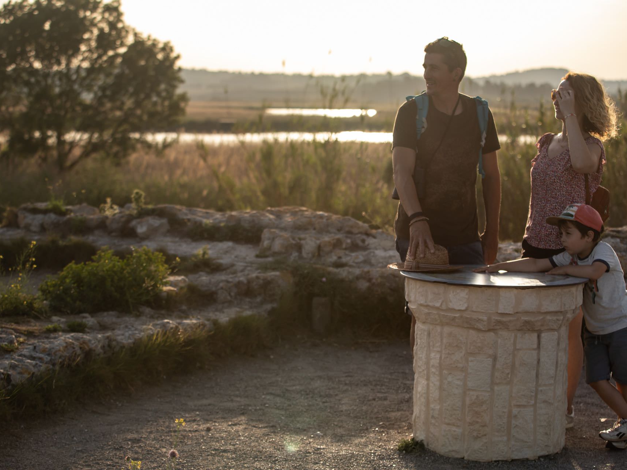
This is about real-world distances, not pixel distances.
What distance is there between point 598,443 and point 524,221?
485 cm

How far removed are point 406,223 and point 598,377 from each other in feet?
4.46

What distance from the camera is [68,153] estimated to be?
1421 cm

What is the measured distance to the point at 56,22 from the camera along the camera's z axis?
13960 mm

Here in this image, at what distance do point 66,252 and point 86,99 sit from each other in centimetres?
786

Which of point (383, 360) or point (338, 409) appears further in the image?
point (383, 360)

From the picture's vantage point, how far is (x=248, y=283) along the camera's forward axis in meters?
6.74

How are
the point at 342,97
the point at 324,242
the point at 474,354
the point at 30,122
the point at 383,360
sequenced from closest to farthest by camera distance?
the point at 474,354
the point at 383,360
the point at 324,242
the point at 342,97
the point at 30,122

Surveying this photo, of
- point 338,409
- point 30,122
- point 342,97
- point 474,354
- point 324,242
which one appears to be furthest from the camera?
point 30,122

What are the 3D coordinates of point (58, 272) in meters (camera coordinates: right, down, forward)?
(-2.74, 0.40, 7.73)

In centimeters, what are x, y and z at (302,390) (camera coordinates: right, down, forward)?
(-8, 115, 534)

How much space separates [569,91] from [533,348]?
140 cm

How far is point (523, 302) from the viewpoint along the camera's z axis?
351cm

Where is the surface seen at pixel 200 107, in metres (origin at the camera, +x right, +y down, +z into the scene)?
(-12.01, -13.60, 76.53)

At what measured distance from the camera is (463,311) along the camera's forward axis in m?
3.60

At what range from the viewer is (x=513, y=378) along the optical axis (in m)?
3.65

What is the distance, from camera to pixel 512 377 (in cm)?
364

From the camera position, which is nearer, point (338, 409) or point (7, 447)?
point (7, 447)

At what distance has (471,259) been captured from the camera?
13.9 feet

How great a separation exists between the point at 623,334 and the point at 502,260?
2.67 m

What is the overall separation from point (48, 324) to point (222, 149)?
1168 cm

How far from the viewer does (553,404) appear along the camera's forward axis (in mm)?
3725

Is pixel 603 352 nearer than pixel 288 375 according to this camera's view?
Yes
